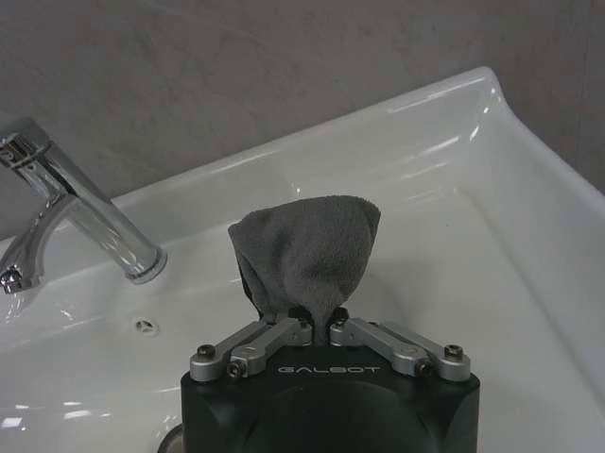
Report the depth value at the surface at (x=487, y=243). Use inches. Just the number.
10.9
Is it the surface at (x=522, y=134) or the surface at (x=198, y=181) that's farther from the camera?
surface at (x=198, y=181)
please estimate depth for the surface at (x=488, y=237)
Use inches. Just the number.
11.0
The surface at (x=111, y=292) — depth, in inches? Just the number.
16.8
camera to the surface at (x=101, y=372) distance pls
Use inches. Just the number.
16.8
Let me know the depth of the surface at (x=520, y=192). Use inches. Just the number.
10.7
What is the Euclidean distance between the surface at (x=520, y=192) and the surface at (x=101, y=372), in inches? Just the number.
18.3
